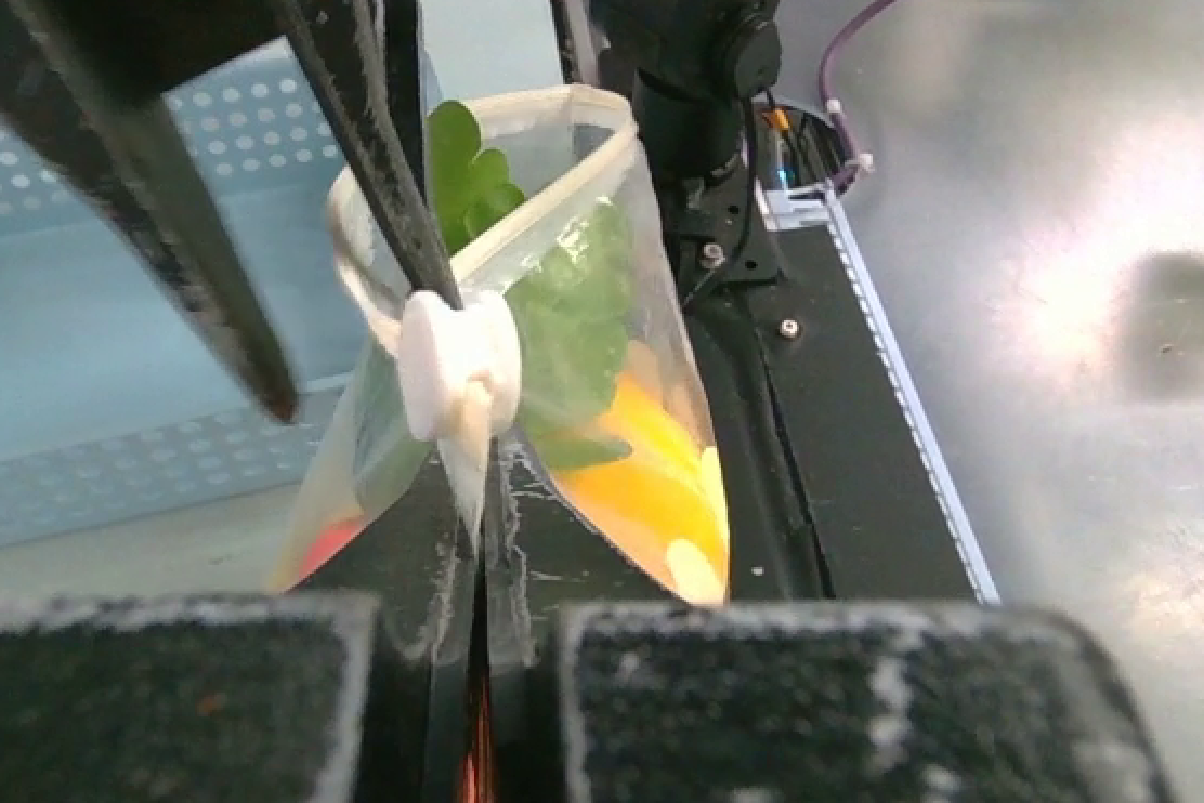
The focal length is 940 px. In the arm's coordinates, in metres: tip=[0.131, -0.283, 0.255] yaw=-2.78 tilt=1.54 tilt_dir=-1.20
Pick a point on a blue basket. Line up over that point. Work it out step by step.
Blue basket: at (1, 405)
Where the gripper would land: (516, 783)
Offset right in the picture ≈ -0.248 m
Offset up in the picture ≈ 0.167 m
Picture right, in the arm's axes = (cos(yaw), sin(yaw)) = (cos(-2.78), sin(-2.78)) = (-0.935, -0.354)
Picture up, in the arm's axes = (-sin(yaw), cos(yaw)) = (0.354, -0.935)
Move = offset right · picture right + offset up · picture up = -0.248 · (-0.935, -0.354) + 0.167 · (0.354, -0.935) = (0.291, -0.068) m
Target = tip + move = (0.131, -0.283) + (0.291, -0.068) = (0.422, -0.351) m
Distance to move = √(0.291² + (-0.068)²) = 0.299 m
Already lined up (within 0.02 m)? 0.299 ≥ 0.02, so no
